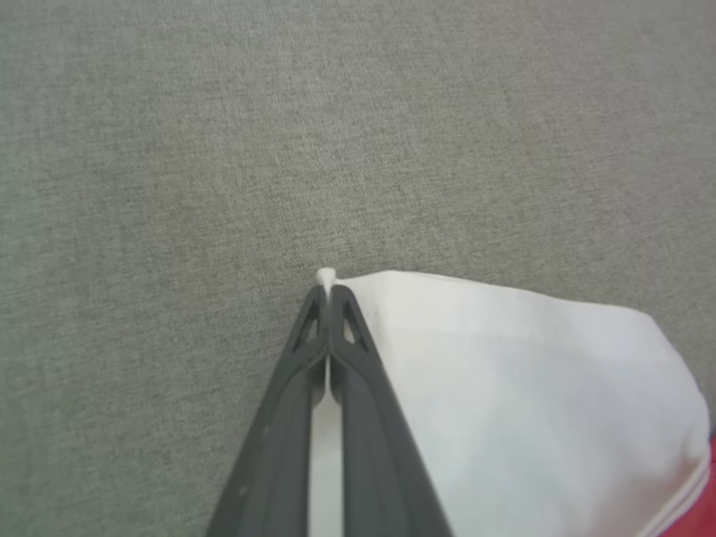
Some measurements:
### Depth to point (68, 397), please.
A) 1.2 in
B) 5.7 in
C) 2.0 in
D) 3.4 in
D) 3.4 in

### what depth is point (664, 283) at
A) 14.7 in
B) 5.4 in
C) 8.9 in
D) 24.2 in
B) 5.4 in

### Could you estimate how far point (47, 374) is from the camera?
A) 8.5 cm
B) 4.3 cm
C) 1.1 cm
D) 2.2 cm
A) 8.5 cm

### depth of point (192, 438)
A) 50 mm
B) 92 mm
B) 92 mm

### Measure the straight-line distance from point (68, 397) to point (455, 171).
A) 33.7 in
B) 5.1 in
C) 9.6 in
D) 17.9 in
B) 5.1 in

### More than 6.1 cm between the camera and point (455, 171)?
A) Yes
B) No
A) Yes

